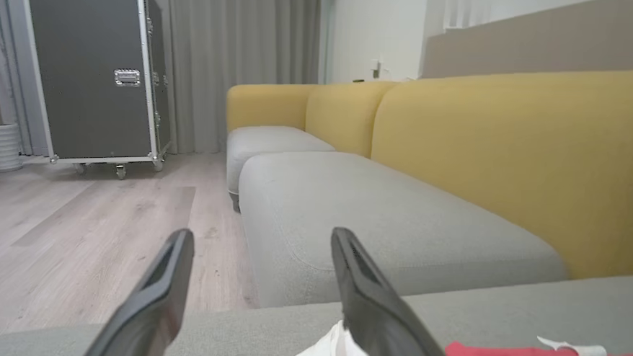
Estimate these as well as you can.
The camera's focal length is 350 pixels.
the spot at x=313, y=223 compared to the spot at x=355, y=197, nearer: The spot at x=313, y=223
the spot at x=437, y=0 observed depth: 1.87 meters
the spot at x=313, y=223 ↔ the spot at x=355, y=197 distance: 0.18 meters
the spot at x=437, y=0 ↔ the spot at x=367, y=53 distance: 0.70 meters
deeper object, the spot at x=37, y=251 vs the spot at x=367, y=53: The spot at x=367, y=53
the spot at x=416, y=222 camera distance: 0.76 meters
